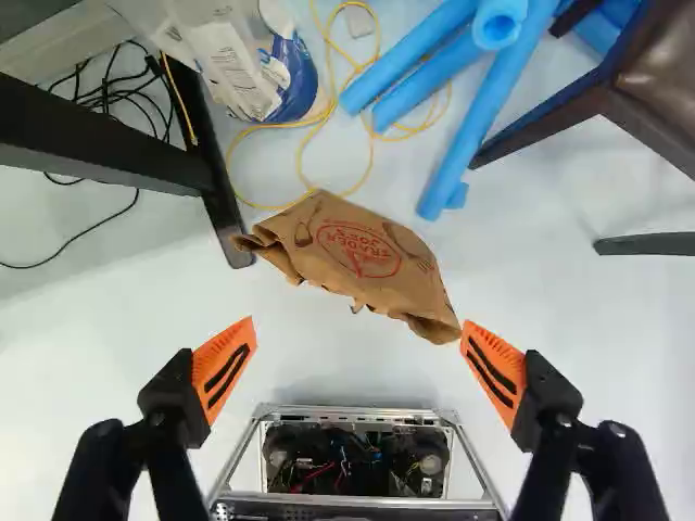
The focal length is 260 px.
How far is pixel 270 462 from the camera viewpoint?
25.36 inches

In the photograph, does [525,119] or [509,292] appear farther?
[509,292]

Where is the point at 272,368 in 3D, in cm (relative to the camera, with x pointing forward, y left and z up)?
(73.7, 24.4, -28.0)

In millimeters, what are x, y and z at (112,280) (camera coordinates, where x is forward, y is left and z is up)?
(696, 672, -28)

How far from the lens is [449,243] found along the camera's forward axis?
0.694m

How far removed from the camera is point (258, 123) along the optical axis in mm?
625

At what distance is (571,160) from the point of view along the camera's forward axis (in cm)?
66.6

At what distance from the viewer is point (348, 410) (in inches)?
27.98

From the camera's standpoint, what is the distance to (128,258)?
2.258 ft

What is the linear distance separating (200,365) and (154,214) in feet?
2.412

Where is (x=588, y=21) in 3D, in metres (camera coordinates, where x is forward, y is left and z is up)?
(0.573, -0.542, 0.588)

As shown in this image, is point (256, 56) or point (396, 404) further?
point (396, 404)

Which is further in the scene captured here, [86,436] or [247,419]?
[247,419]

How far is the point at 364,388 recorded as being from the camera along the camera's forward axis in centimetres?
75.0

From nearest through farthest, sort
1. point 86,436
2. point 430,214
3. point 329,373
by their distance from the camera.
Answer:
point 86,436 → point 430,214 → point 329,373

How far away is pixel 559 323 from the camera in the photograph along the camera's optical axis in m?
0.728

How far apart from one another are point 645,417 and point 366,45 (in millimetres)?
1349

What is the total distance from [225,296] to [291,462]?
458 millimetres

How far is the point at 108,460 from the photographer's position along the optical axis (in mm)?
89

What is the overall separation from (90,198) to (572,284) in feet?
4.344

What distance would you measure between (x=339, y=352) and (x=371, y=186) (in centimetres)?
46.4

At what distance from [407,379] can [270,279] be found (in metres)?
0.480

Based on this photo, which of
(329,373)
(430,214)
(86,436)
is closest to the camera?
(86,436)
